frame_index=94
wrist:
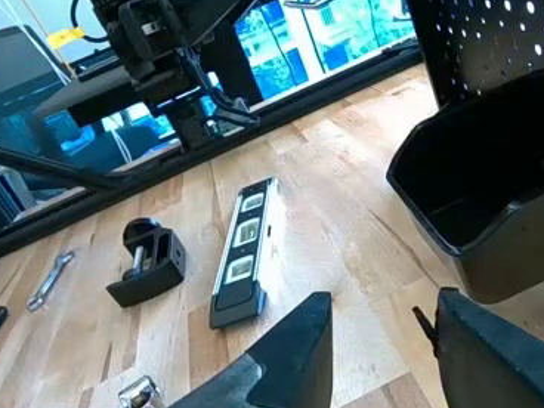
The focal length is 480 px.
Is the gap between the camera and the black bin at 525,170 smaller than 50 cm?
Yes
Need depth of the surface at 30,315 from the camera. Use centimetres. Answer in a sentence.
The depth is 52.5 cm.
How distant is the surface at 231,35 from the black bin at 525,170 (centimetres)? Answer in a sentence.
That's roughly 86.6 cm.
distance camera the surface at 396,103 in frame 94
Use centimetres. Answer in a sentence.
That's 61.3 cm.
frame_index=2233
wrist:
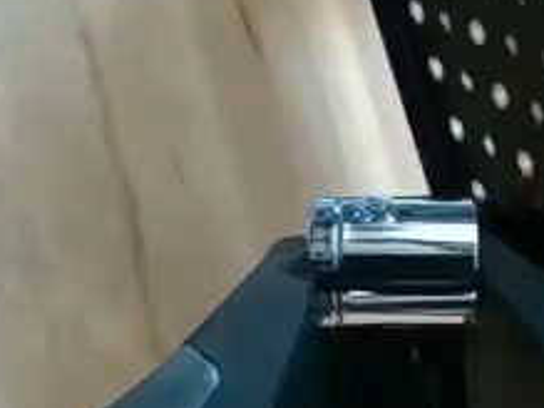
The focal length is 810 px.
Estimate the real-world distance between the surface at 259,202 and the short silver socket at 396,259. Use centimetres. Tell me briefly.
Looks like 18.6 cm.
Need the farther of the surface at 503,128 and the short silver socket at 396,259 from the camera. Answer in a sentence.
The surface at 503,128, it's more distant.
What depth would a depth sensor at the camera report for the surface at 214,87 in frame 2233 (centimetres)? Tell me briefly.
Somewhere near 29.0 cm.
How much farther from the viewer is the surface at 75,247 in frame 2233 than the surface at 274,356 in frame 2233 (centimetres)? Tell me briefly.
Estimated 17.2 cm.
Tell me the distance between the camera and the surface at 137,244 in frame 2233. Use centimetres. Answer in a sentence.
I'd estimate 25.4 cm.
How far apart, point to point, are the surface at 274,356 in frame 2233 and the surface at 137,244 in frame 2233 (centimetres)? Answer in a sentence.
The distance is about 18.5 cm.
